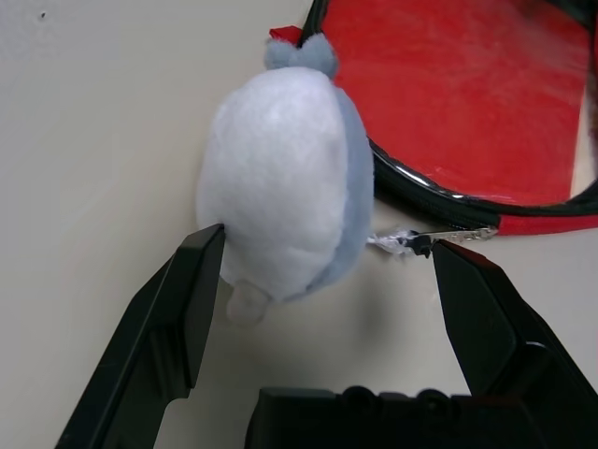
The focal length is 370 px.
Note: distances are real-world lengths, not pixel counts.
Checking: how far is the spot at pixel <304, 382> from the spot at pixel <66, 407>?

approximately 0.098 m

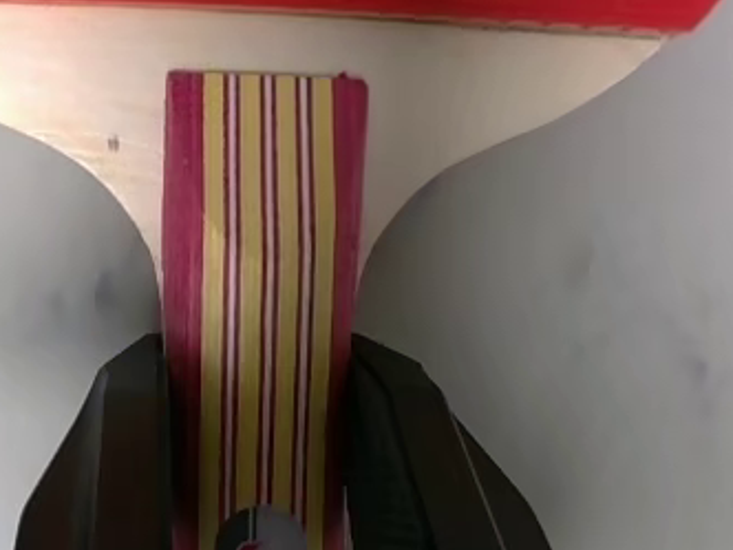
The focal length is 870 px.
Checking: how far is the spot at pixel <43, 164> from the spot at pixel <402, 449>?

approximately 0.075 m

